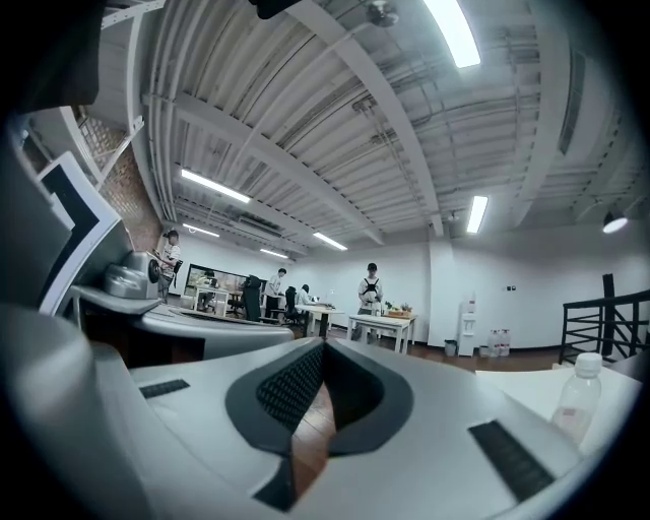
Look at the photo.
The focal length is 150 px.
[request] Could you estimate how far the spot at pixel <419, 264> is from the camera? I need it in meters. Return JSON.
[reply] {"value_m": 3.388}
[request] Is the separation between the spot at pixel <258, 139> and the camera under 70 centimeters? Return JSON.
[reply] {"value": false}
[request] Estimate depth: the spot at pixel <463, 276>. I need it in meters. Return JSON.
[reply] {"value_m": 2.601}
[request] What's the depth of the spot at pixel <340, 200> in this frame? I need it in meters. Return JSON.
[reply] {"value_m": 2.824}
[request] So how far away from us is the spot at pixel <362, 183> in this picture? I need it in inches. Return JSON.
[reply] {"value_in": 96.6}
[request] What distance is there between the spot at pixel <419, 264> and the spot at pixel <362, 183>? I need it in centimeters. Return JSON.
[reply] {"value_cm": 240.7}
